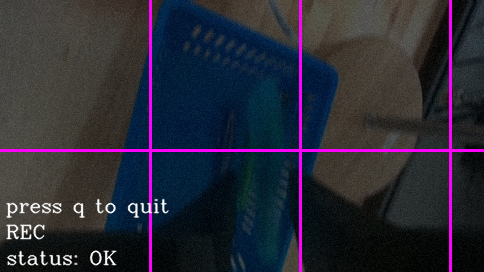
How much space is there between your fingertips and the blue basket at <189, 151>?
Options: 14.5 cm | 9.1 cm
9.1 cm
